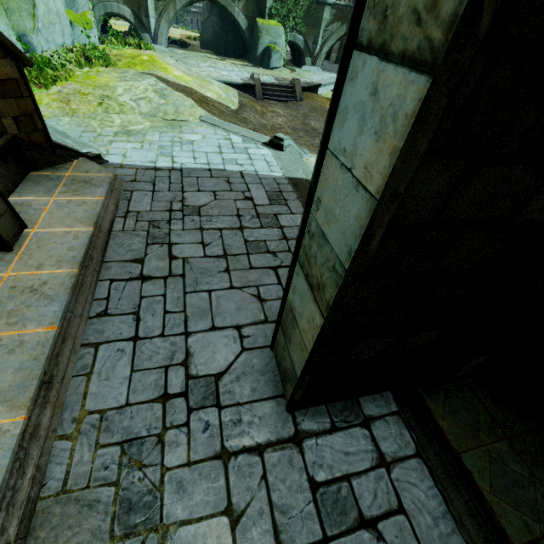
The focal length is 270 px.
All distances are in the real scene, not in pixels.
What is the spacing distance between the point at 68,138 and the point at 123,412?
28.9 ft

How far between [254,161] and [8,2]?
12215 millimetres

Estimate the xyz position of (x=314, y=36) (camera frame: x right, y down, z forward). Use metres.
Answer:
(3.88, -21.67, 25.08)

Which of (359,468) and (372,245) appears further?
(359,468)

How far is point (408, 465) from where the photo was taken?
329cm

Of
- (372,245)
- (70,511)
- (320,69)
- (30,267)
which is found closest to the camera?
(372,245)

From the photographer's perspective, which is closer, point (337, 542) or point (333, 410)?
point (337, 542)

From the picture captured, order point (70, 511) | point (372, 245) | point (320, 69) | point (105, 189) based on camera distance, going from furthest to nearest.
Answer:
point (320, 69), point (105, 189), point (70, 511), point (372, 245)

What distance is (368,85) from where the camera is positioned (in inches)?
61.0

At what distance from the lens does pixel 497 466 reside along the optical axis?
311 cm

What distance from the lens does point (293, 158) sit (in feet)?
32.1

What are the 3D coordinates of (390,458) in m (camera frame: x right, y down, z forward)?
(1.44, 2.27, 3.30)

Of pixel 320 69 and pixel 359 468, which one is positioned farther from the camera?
pixel 320 69

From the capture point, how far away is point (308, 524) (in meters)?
2.77

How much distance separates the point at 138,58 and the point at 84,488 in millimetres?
18033

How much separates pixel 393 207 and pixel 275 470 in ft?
10.2

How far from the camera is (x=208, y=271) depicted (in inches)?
203

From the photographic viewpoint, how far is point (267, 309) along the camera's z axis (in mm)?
4680

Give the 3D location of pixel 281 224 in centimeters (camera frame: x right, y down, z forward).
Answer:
(24, -115, 661)

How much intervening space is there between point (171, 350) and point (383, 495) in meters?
3.14

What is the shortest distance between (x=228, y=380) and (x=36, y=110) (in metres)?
6.98

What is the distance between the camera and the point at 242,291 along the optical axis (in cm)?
491

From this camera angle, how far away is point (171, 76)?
13.6m
